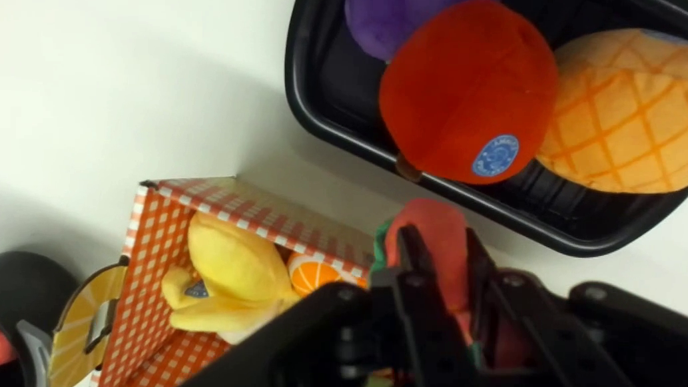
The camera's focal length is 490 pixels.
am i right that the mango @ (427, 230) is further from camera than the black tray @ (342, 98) No
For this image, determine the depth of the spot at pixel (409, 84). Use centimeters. 20.7 cm
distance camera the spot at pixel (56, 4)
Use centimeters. 31.8 cm
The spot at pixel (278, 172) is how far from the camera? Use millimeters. 342 mm
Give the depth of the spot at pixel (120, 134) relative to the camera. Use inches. 13.6 in
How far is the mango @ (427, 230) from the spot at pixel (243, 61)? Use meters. 0.208 m
